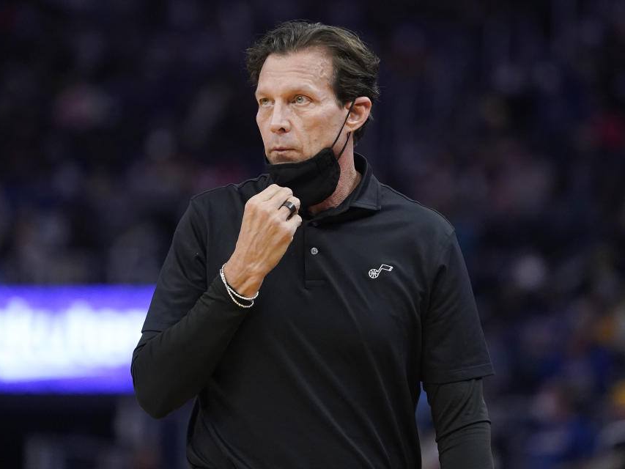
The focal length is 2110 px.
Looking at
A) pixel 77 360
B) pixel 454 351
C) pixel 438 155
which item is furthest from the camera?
pixel 438 155

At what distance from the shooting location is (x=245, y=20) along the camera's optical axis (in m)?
26.9

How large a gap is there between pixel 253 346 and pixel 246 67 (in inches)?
36.2

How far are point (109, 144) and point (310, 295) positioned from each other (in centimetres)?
1830

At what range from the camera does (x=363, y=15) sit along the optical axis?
88.9 feet

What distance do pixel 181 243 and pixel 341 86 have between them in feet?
1.84

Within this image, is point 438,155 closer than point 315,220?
No

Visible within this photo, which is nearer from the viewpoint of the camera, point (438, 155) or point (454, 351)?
point (454, 351)

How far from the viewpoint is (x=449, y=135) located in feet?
77.5

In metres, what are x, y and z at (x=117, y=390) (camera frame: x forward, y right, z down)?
(18.59, -1.71, 1.37)

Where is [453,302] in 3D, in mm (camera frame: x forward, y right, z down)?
(5188, 347, 166)

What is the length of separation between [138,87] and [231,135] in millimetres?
1327

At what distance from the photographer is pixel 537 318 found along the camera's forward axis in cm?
1863

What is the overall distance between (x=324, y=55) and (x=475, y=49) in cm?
2075

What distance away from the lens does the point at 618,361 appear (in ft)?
55.1

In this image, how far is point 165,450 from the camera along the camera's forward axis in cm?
1911

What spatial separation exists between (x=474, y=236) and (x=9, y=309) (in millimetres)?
4674

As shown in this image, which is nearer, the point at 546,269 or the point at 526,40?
the point at 546,269

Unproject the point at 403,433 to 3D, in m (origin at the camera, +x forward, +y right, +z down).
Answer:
(5.16, 0.22, 0.49)

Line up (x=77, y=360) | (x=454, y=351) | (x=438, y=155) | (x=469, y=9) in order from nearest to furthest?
(x=454, y=351) → (x=77, y=360) → (x=438, y=155) → (x=469, y=9)

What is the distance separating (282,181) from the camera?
5.08 meters

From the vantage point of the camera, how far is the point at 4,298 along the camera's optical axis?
734 inches

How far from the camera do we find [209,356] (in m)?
4.77
